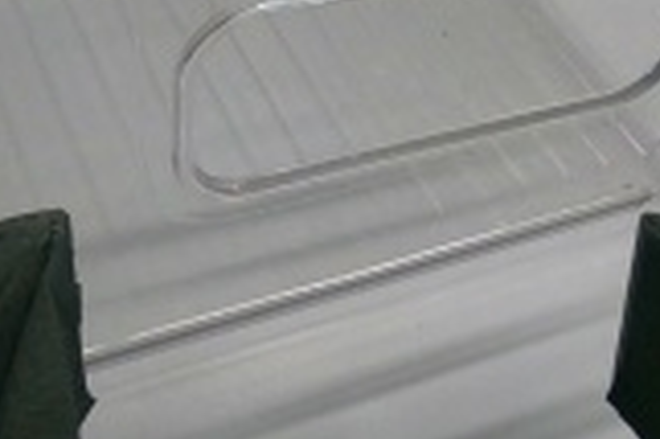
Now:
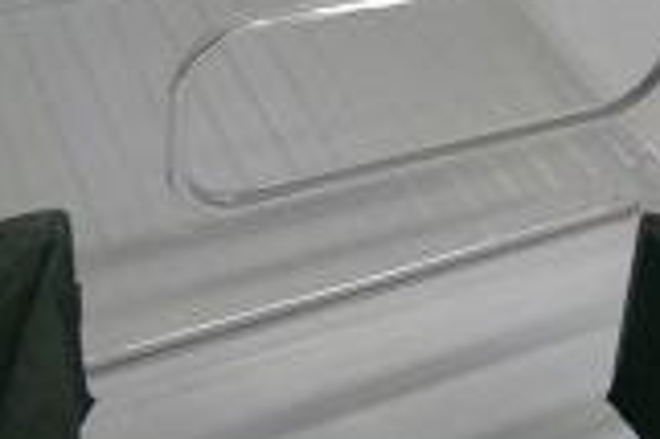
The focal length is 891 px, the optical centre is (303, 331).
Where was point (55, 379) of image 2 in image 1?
on the gripper
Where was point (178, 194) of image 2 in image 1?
[184, 182]
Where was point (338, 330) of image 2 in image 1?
[345, 319]
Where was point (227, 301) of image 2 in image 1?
[233, 290]
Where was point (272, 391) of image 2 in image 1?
[279, 381]
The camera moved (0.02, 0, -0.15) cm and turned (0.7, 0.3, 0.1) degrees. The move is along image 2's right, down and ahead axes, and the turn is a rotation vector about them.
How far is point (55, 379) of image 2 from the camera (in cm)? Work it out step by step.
In image 1: it moves with the camera, so can't triangulate
Depth ≈ 9.5 cm
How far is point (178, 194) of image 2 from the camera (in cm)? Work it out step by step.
In image 1: (184, 182)
Lens distortion: small
Without the rotation = (184, 182) rotated by (-0.7, -0.3, -0.1) degrees = (179, 193)
Shift in x = 179 - 178 = 1 px, too small to triangulate
Depth ≈ 12.2 cm
